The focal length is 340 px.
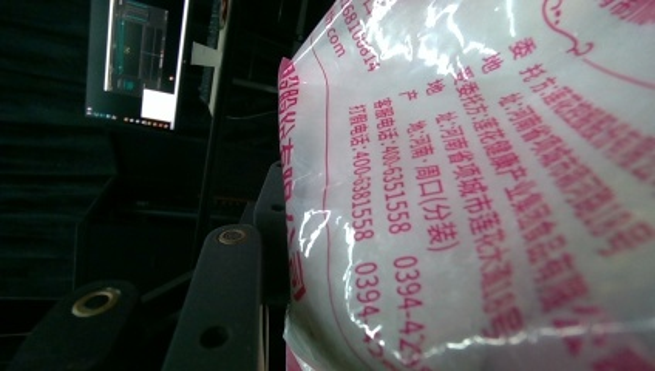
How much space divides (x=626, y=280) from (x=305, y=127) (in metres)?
0.077

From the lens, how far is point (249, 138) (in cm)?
193.6

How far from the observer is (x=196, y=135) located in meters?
1.604

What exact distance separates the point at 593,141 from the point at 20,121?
204.6cm

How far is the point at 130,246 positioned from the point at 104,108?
0.594 metres

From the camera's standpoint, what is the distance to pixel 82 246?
4.051 feet

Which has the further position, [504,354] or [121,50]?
[121,50]

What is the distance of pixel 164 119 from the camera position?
1472 mm

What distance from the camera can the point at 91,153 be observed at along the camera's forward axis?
1596 millimetres

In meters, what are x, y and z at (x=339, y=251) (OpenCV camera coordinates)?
(0.003, 0.015, 0.075)

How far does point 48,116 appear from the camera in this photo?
151.7 centimetres

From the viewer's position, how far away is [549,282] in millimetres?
58

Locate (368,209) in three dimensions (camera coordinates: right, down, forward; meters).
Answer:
(0.009, 0.005, 0.078)

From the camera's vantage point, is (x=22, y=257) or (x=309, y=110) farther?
(x=22, y=257)

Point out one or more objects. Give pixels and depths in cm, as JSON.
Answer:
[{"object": "bag", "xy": [478, 192], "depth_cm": 7.3}]

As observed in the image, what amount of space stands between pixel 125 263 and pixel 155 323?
1491 mm

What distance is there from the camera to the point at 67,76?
1.491 m
